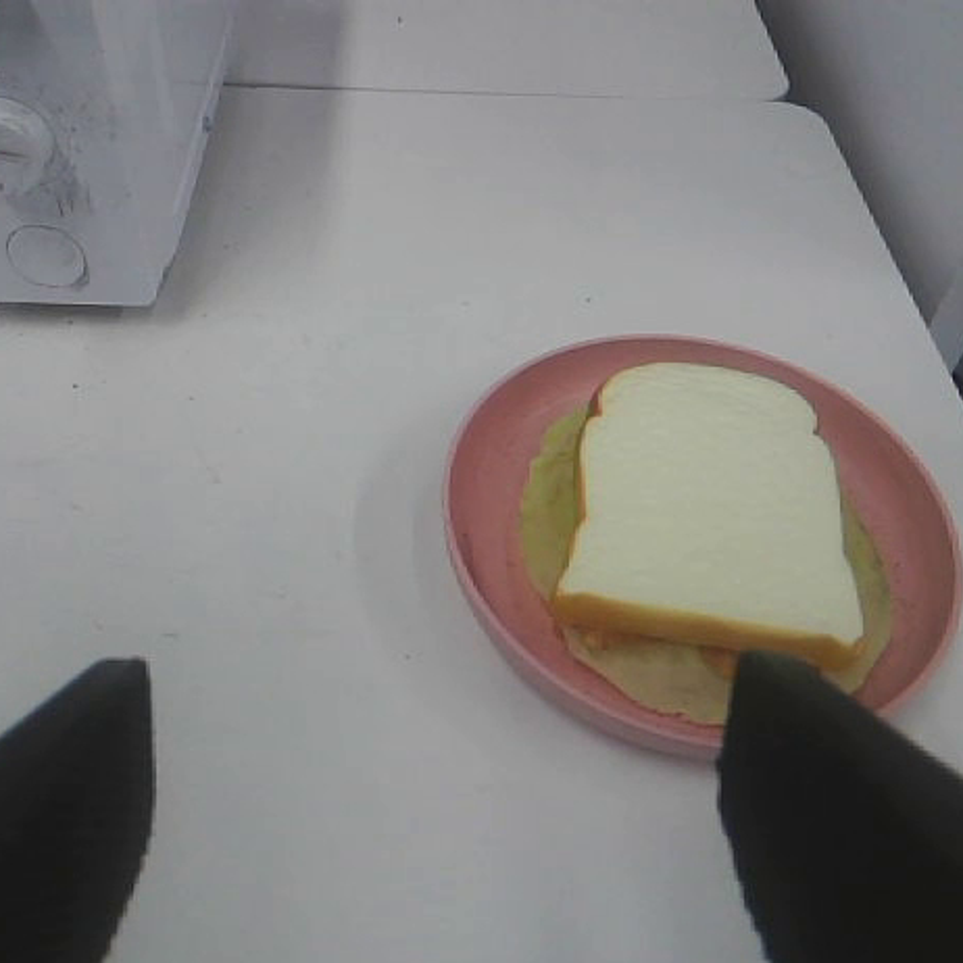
**Hey, how wide's the round button seen at (48, 259)? Report lengths in centimetres.**
About 4 centimeters.

